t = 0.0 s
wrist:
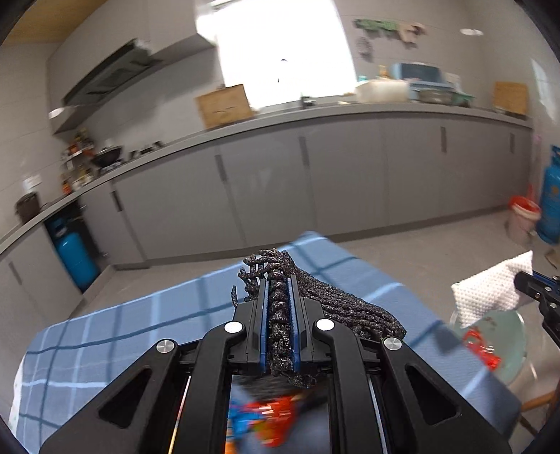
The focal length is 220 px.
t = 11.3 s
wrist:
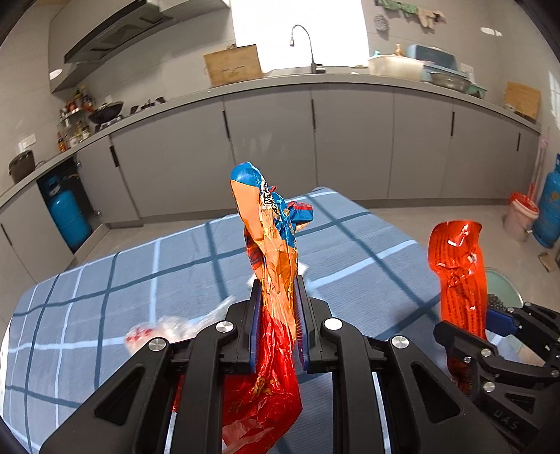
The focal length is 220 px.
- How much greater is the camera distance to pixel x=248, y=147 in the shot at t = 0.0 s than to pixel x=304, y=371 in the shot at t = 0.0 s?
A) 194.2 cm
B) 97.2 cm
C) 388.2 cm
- B
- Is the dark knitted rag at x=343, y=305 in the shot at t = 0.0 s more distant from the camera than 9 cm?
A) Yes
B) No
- A
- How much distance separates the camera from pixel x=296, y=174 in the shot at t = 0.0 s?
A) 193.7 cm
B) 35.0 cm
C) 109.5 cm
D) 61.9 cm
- C
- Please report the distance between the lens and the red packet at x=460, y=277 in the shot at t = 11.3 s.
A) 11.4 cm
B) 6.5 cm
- A
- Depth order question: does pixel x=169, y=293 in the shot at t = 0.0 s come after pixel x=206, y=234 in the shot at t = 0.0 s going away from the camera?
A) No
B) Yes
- A
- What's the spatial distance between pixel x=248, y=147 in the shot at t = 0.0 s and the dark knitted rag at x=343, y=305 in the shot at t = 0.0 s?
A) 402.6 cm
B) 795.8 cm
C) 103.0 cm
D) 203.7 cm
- C
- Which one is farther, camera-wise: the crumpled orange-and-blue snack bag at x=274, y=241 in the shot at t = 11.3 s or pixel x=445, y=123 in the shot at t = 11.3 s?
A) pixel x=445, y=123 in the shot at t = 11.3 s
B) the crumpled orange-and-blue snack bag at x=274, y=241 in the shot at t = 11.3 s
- A
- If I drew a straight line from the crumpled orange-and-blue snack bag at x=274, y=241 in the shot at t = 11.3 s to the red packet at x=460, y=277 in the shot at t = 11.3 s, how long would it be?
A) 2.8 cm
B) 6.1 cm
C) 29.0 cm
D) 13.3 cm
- D
